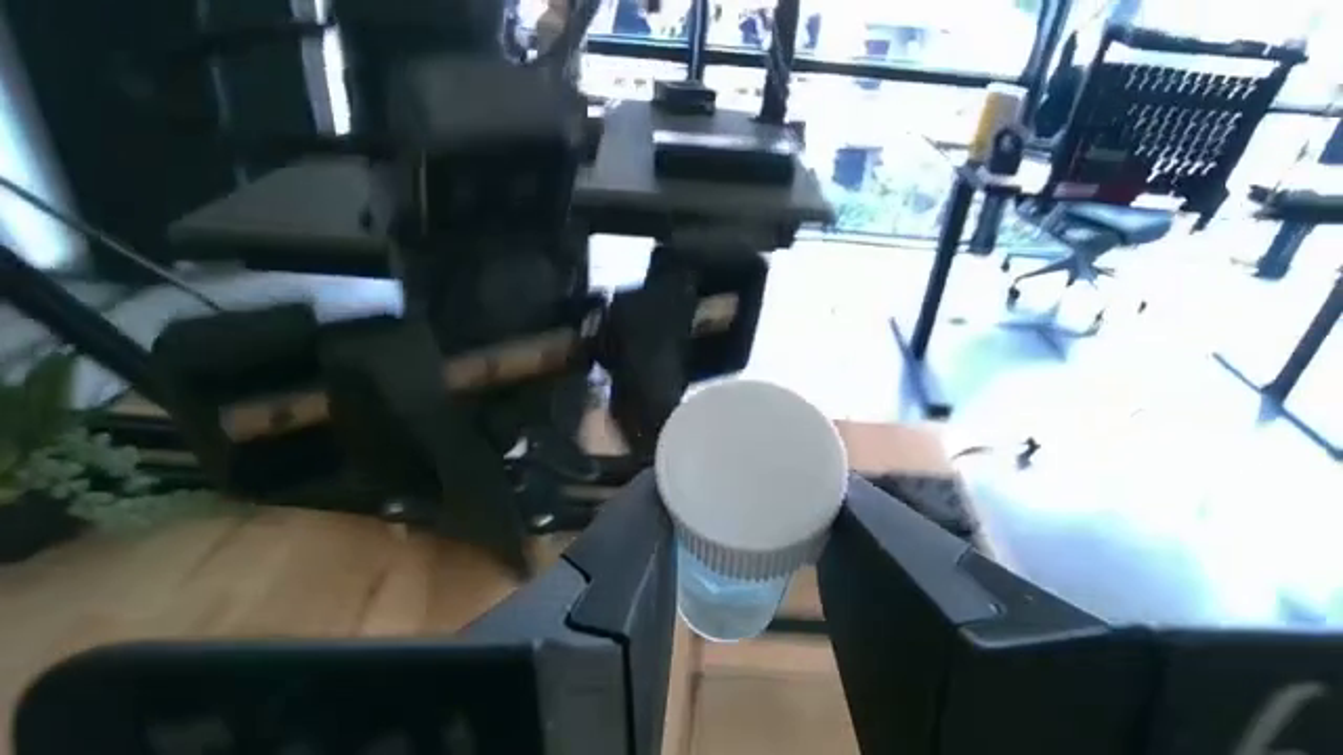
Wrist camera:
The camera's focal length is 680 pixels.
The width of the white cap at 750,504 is 0.025 metres.
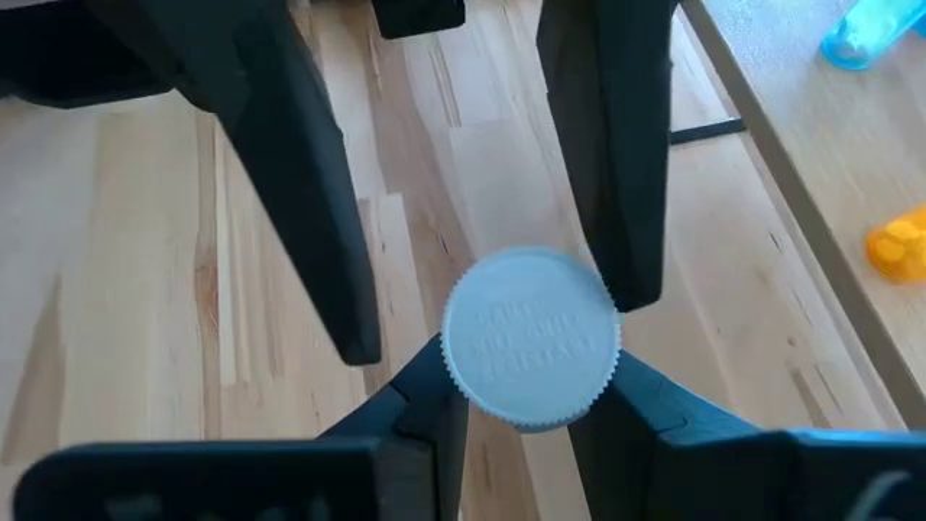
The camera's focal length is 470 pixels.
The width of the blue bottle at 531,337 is 0.027 metres.
